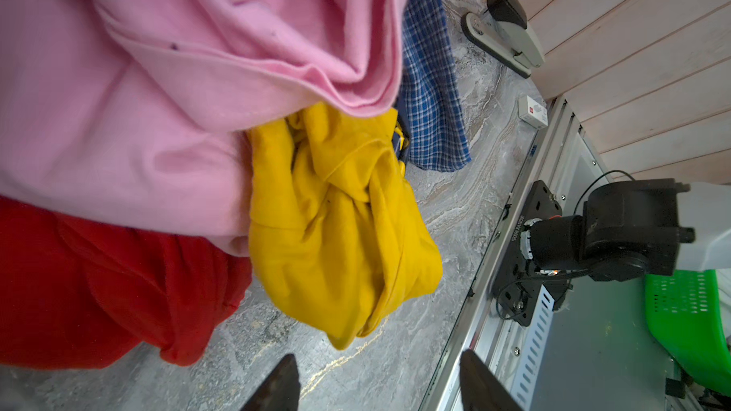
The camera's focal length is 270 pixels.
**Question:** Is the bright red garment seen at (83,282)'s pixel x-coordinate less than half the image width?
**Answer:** Yes

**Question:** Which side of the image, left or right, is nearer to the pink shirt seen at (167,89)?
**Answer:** Left

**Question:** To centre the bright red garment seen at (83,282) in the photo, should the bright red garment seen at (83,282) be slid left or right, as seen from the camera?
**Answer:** Right

